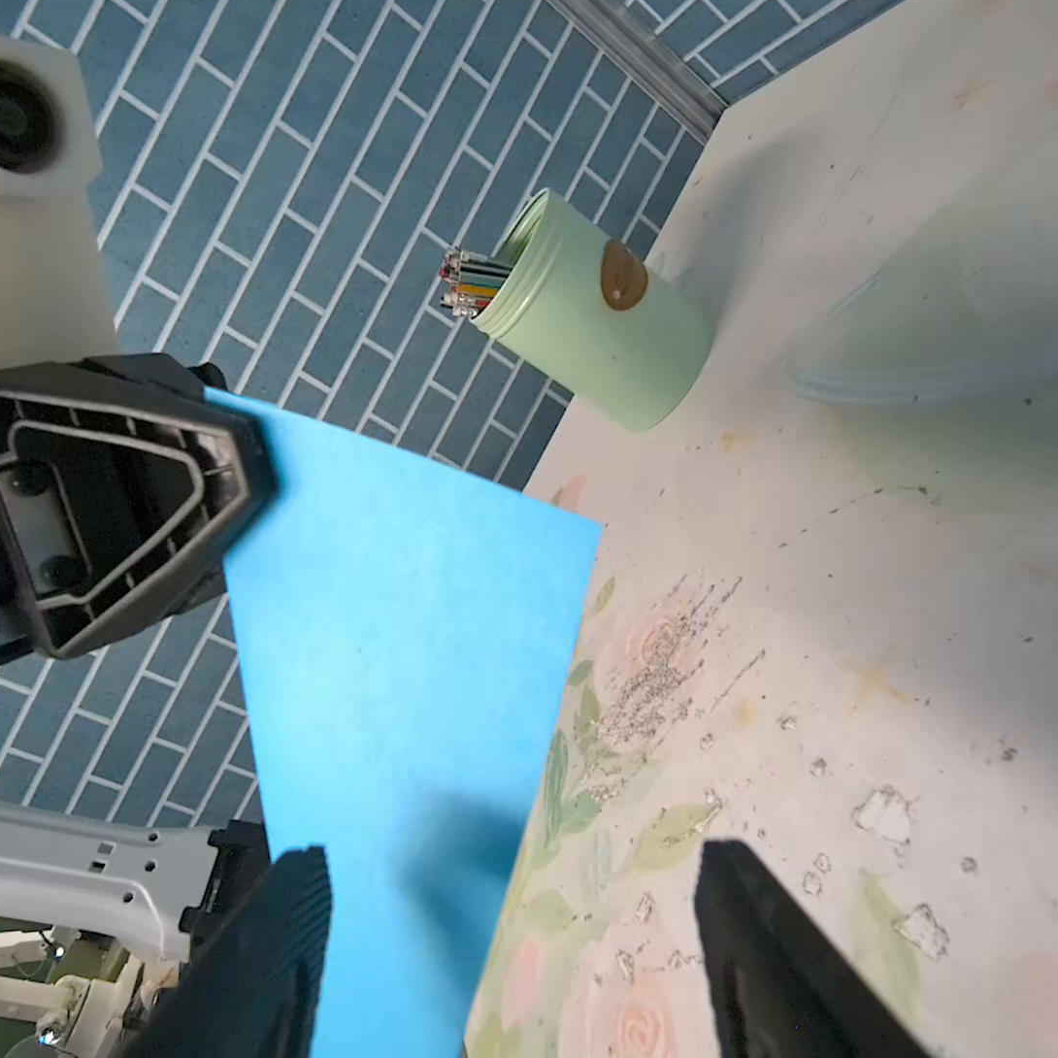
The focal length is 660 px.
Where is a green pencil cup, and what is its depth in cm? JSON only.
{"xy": [585, 315], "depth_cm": 46.0}
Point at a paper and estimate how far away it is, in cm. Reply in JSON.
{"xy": [404, 578], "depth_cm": 12.3}
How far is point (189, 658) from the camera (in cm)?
70.0
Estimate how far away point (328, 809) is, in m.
0.131
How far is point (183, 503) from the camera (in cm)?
13.6
